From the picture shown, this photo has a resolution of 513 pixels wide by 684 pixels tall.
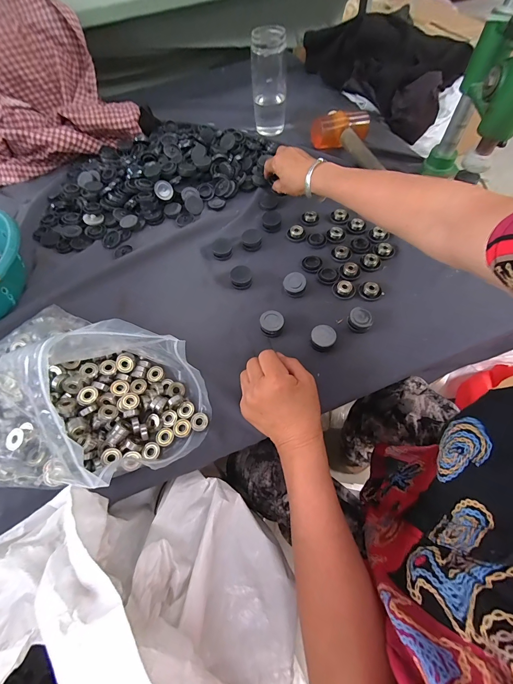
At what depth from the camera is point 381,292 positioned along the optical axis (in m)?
0.433

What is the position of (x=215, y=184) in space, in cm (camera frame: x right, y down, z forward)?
(-7.9, -30.2, 56.3)

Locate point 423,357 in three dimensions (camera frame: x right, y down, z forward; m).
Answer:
(0.222, 0.020, 0.390)

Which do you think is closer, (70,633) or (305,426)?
(70,633)

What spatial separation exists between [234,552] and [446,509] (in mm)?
218

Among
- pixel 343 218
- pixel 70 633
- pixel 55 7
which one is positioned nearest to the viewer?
pixel 70 633

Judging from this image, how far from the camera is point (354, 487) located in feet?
2.437

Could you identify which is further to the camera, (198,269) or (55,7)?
(55,7)

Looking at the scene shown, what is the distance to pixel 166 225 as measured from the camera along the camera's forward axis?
0.539 meters

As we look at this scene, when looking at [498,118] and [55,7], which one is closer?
[498,118]

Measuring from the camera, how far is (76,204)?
55.1 cm

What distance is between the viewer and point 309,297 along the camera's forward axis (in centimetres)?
44.2

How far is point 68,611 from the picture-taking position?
0.194 metres

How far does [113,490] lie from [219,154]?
0.595 meters

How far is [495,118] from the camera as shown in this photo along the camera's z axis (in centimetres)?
37.7

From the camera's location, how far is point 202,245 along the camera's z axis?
500 mm

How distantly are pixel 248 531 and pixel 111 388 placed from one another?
235 millimetres

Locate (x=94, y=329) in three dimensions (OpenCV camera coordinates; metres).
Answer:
(-0.144, -0.011, 0.261)

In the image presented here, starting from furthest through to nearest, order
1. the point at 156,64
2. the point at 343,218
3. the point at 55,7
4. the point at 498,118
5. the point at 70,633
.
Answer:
the point at 156,64, the point at 55,7, the point at 343,218, the point at 498,118, the point at 70,633

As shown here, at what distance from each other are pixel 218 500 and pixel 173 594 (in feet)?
0.293

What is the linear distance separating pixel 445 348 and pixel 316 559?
30.4 centimetres

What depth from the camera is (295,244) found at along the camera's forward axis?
0.498 metres

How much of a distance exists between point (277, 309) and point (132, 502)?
31.7 cm
